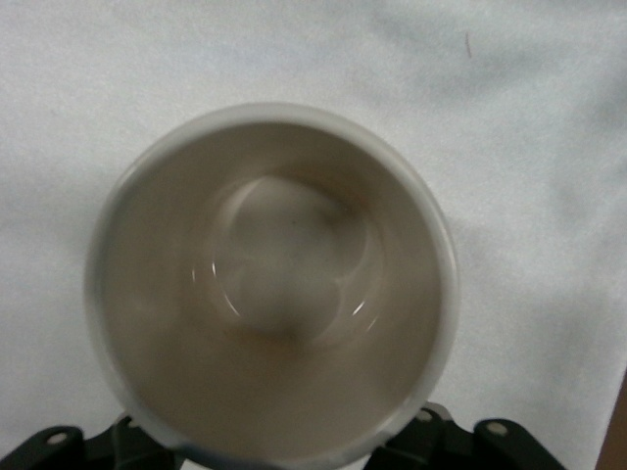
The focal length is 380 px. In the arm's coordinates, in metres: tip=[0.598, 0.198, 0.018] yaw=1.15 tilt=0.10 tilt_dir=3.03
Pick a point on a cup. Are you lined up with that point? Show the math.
Cup: pixel (270, 279)
Spot straight below the gripper: (292, 366)
Offset right in the image ≈ -0.008 m
Offset up in the image ≈ 0.042 m
Image right, in the arm's axes = (cos(yaw), sin(yaw)) = (cos(1.15), sin(1.15)) = (0.408, 0.913)
Image up, in the arm's axes = (-sin(yaw), cos(yaw)) = (-0.913, 0.408)
Move = offset right · image right + offset up · image up = -0.008 · (0.408, 0.913) + 0.042 · (-0.913, 0.408) = (-0.042, 0.010) m
New position = tip + move = (0.598, 0.198) + (-0.042, 0.010) = (0.556, 0.208) m
Length of the move = √((-0.042)² + 0.010²) = 0.043 m
Lined up (within 0.02 m)? 0.043 ≥ 0.02, so no
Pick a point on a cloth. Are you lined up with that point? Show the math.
Cloth: pixel (500, 97)
Spot straight below the gripper: (292, 366)
Offset right in the image ≈ 0.095 m
Offset up in the image ≈ 0.120 m
Image right, in the arm's axes = (cos(yaw), sin(yaw)) = (cos(1.15), sin(1.15)) = (0.408, 0.913)
Image up, in the arm's axes = (-sin(yaw), cos(yaw)) = (-0.913, 0.408)
Move = offset right · image right + offset up · image up = 0.095 · (0.408, 0.913) + 0.120 · (-0.913, 0.408) = (-0.071, 0.136) m
New position = tip + move = (0.598, 0.198) + (-0.071, 0.136) = (0.527, 0.334) m
Length of the move = √((-0.071)² + 0.136²) = 0.153 m
Lined up (within 0.02 m)? 0.153 ≥ 0.02, so no
